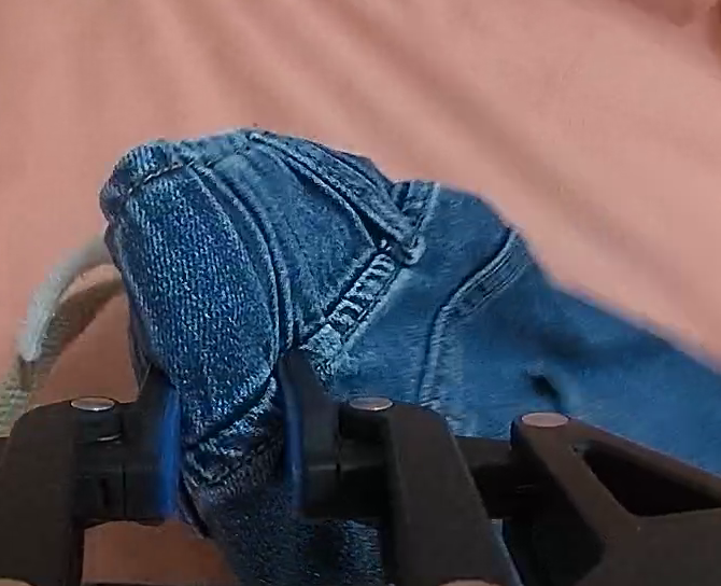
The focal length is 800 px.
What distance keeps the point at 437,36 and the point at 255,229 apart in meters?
0.380

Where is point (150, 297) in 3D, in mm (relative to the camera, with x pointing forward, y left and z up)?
(129, 35, -1)

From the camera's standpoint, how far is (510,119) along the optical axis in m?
0.452

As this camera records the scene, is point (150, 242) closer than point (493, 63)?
Yes

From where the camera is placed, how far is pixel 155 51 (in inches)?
15.59

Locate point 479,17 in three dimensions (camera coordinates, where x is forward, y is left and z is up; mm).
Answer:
(508, -84, 181)

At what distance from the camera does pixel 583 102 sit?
0.483 meters

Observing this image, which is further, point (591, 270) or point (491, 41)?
point (491, 41)

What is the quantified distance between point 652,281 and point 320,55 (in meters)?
0.222

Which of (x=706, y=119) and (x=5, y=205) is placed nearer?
(x=5, y=205)

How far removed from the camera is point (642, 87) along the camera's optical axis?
20.39 inches

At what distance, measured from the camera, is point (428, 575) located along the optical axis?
6.9 cm

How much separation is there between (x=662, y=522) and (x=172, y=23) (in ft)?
1.325

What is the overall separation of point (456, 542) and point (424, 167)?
0.341 m

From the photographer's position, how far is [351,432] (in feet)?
0.352

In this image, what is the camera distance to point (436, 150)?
1.360 feet

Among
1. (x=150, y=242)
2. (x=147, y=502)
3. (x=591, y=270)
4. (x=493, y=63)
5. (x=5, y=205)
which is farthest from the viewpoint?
(x=493, y=63)

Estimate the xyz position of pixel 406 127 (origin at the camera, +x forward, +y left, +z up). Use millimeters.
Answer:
(419, -25, 87)

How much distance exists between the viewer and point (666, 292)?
405 mm

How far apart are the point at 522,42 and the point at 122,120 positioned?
28.0cm

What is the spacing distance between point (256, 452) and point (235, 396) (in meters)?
0.010

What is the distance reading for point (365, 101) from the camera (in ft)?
1.378

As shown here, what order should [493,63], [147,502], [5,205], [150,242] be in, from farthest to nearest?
[493,63], [5,205], [150,242], [147,502]
